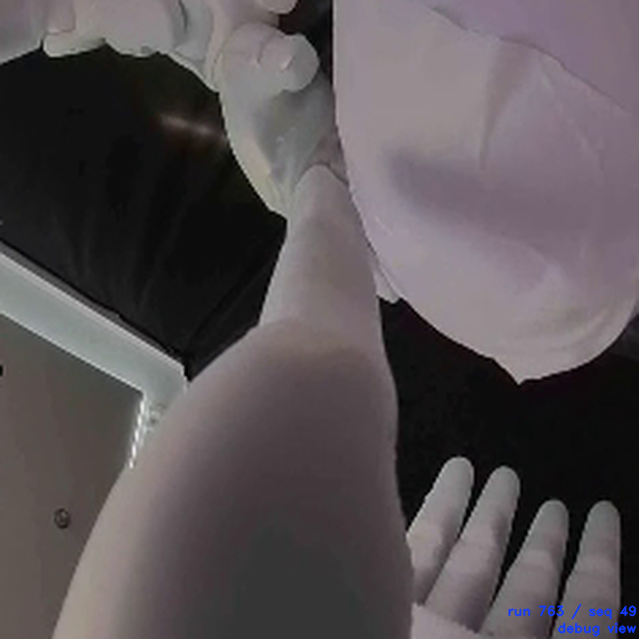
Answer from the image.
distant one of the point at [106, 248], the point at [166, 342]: The point at [166, 342].
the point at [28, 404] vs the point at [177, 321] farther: The point at [177, 321].
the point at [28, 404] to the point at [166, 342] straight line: 25 inches.
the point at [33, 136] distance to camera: 38 inches.
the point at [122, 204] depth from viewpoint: 46 inches.
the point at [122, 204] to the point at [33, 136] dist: 14 inches.
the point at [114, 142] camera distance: 41 inches.
